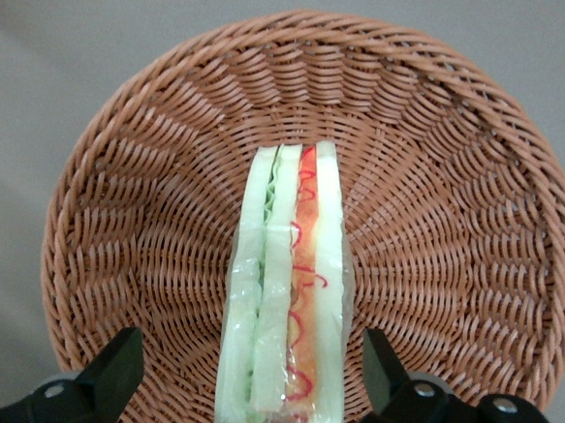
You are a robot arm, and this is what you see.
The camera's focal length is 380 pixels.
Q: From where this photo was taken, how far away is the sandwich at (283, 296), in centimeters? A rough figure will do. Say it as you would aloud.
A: Sixteen centimetres.
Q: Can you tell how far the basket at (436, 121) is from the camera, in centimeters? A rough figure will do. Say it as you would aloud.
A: Twenty-one centimetres.
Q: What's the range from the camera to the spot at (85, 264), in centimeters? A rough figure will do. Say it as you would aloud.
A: Twenty-two centimetres.
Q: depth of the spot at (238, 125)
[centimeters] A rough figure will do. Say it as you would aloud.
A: Twenty-four centimetres.
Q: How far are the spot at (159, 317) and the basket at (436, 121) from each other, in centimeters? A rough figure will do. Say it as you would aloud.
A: Twenty-one centimetres.
